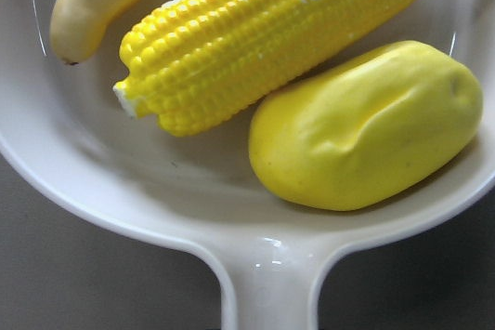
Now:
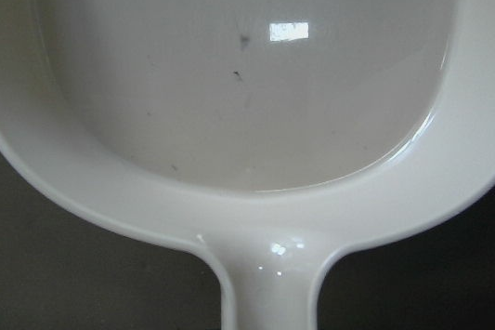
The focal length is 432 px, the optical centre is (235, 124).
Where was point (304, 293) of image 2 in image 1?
moved
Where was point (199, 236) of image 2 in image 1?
moved
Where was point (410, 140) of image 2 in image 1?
out of view
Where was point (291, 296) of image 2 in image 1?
moved
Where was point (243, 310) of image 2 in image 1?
moved
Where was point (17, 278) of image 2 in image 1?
out of view
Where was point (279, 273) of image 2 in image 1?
moved
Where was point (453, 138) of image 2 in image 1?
out of view
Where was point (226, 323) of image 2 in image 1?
moved
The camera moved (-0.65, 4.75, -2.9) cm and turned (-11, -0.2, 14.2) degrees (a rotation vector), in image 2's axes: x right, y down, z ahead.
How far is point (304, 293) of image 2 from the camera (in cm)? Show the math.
In image 1: it moved, so can't triangulate
Depth ≈ 14.5 cm
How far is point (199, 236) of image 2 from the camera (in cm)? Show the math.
In image 1: it moved, so can't triangulate
Depth ≈ 16.1 cm
